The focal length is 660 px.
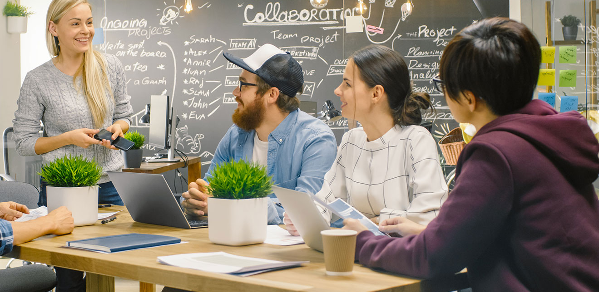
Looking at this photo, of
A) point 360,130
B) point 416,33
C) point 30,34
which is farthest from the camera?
point 416,33

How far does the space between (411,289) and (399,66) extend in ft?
3.01

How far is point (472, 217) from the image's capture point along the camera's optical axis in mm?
1156

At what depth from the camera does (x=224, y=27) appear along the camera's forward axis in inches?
247

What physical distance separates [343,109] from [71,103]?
42.9 inches

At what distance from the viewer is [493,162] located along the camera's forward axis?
3.78ft

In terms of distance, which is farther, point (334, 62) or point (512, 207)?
point (334, 62)

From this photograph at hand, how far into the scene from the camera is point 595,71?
3.65m

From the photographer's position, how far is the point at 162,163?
14.7 feet

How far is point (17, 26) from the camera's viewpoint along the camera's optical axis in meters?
2.26

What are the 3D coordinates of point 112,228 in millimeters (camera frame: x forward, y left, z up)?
(1846, 531, -234)

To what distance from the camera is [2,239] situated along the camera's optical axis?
5.04ft

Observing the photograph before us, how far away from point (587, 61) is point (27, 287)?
306 centimetres

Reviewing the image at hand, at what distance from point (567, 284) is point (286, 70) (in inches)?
52.5

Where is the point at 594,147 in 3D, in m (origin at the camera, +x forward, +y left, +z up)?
(1.20, -0.52, 0.00)

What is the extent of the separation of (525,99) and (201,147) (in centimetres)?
531

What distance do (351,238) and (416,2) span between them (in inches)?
198

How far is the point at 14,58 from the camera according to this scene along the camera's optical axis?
2280mm

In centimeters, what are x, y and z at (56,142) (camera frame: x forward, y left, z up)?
(236, 89, 1)

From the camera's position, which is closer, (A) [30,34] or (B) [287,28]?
(A) [30,34]

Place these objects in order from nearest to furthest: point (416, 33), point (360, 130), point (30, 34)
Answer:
point (360, 130) → point (30, 34) → point (416, 33)

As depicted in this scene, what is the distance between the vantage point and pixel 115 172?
1852 millimetres

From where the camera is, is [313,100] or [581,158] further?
[313,100]
